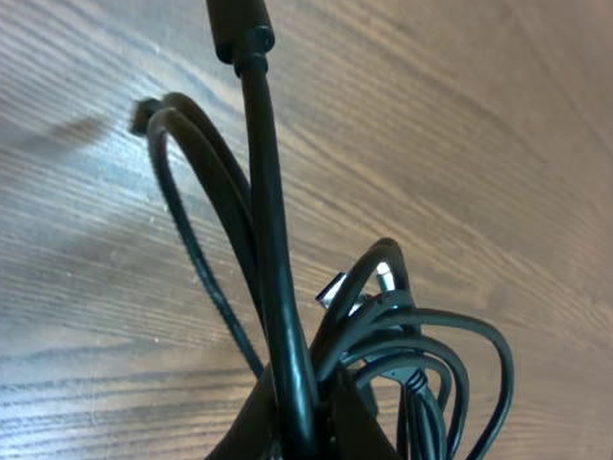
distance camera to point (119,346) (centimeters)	24
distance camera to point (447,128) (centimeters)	38
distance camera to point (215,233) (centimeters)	27
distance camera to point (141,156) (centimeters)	24
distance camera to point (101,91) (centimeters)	22
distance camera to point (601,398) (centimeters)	69
